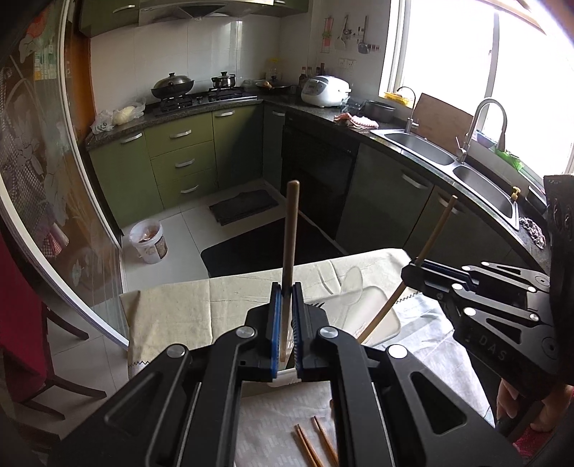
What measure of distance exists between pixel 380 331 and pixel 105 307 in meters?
1.051

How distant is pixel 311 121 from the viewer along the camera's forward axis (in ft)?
3.648

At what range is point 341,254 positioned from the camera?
4.512 ft

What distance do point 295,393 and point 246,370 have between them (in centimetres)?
27.2

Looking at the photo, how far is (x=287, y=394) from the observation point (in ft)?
0.859

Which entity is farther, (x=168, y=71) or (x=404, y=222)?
(x=168, y=71)

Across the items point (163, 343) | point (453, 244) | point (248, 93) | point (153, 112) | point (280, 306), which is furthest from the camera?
point (248, 93)

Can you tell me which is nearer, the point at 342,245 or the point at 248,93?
the point at 342,245

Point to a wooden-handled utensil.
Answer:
(290, 230)

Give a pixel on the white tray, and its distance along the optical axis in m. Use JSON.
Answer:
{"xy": [389, 324], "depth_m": 0.195}

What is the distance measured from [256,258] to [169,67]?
66.09 inches

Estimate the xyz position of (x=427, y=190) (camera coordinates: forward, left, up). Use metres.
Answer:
(0.728, -0.558, 0.176)

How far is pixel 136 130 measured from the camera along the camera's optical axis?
1015mm

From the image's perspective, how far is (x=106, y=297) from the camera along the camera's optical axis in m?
0.755

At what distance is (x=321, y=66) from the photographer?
1.350 m

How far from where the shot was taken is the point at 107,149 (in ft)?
3.131

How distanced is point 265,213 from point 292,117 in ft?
2.438

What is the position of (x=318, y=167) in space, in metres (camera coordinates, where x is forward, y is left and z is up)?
(1.228, -0.194, 0.393)

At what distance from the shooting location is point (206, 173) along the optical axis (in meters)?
1.541
